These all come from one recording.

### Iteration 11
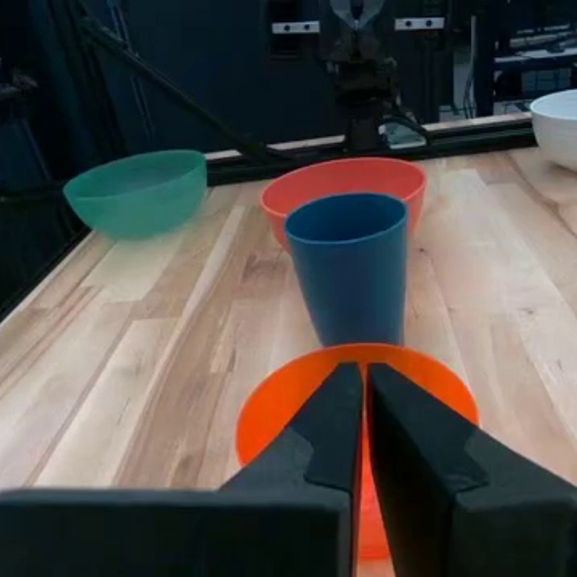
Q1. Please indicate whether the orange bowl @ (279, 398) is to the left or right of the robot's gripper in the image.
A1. left


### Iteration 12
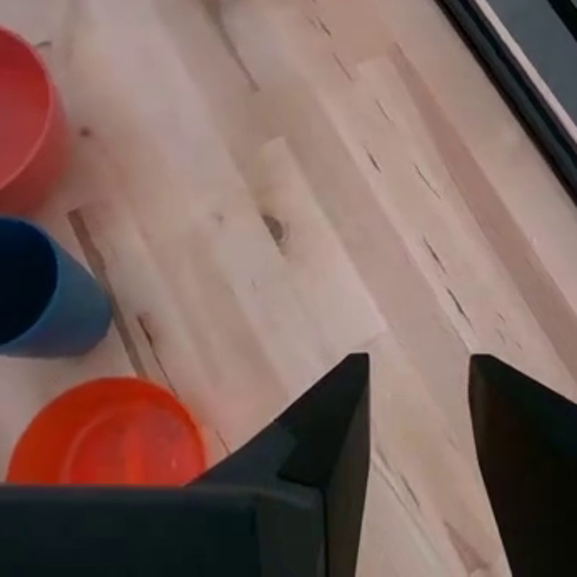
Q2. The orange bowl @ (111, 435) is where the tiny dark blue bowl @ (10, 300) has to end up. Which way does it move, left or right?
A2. right

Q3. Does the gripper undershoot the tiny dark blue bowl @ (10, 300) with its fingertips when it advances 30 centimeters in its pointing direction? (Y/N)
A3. N


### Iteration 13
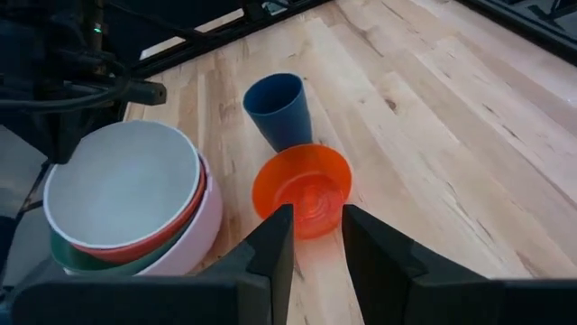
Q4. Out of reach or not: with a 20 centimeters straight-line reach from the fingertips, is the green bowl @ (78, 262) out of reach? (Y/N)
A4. Y

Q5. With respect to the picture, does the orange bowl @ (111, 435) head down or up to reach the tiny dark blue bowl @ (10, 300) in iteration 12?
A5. up

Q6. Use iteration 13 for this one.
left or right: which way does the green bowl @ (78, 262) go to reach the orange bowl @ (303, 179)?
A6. right

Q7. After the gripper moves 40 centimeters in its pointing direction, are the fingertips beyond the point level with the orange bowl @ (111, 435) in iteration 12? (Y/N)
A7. Y

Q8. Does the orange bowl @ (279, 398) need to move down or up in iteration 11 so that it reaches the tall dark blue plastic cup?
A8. up

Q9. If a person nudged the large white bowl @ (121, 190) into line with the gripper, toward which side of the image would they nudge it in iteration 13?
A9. right

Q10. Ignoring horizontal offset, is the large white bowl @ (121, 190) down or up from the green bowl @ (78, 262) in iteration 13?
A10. up

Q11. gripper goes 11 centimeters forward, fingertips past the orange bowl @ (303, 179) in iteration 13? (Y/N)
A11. N

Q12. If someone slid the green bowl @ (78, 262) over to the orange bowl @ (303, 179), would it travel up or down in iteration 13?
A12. up

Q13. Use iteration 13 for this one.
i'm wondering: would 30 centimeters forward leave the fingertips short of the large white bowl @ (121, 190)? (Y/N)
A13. N

